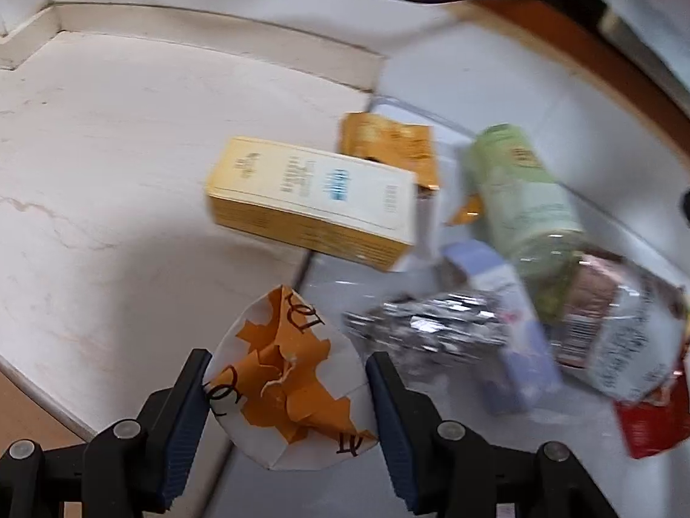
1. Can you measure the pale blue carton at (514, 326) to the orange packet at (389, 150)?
140 mm
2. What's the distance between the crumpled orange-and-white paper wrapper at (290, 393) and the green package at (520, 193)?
202 mm
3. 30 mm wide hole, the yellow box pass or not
no
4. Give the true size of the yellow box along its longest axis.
117 mm
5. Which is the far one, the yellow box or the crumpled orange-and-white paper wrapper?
the yellow box
